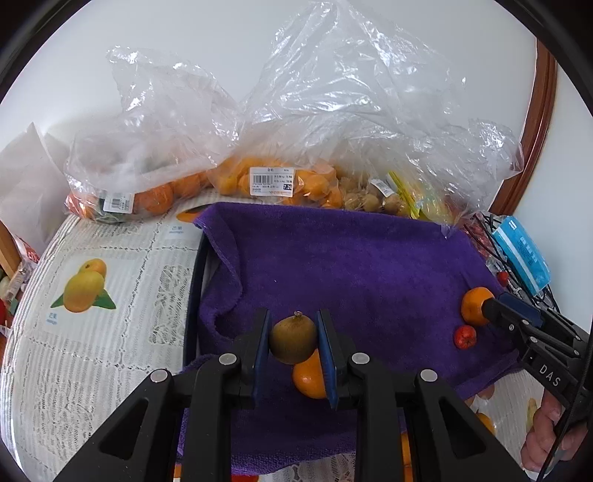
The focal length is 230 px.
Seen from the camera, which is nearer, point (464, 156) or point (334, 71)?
point (334, 71)

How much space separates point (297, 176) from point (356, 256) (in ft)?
0.39

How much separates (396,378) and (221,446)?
62mm

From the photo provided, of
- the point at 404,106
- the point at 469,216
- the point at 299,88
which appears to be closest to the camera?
the point at 404,106

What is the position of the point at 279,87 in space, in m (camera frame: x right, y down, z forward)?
(-0.010, -0.132, 0.141)

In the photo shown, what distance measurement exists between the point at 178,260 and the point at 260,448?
0.17m

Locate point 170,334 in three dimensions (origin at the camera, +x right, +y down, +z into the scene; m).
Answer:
(-0.092, 0.058, 0.146)

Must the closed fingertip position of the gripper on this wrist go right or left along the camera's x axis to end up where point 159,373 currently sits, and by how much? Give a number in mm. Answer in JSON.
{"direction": "left", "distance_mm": 47}

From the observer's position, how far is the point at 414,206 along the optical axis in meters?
0.29

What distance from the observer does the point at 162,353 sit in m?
0.14

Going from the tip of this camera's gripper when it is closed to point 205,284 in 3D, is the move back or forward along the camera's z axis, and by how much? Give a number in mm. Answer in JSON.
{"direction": "forward", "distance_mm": 38}

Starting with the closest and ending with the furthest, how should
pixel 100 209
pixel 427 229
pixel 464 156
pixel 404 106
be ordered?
pixel 404 106
pixel 464 156
pixel 100 209
pixel 427 229

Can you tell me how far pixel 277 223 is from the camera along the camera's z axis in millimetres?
225

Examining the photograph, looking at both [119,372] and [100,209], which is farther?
[100,209]

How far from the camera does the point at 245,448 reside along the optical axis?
8.1cm

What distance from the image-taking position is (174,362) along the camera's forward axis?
132mm

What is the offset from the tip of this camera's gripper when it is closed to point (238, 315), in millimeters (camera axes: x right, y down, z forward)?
(-42, 10, 36)

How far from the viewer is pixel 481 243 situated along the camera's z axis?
26.9cm

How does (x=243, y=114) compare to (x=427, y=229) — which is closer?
(x=243, y=114)

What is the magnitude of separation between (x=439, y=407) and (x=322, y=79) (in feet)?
0.58

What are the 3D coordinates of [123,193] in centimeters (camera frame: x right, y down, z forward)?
(-17.9, -6.7, 18.6)

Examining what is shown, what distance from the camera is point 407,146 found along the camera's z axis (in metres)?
0.21

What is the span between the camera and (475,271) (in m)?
0.23

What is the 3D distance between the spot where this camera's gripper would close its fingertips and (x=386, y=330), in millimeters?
98

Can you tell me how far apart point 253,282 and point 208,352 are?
7.6 centimetres

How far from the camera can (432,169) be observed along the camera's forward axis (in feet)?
0.68

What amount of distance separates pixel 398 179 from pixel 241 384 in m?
0.31
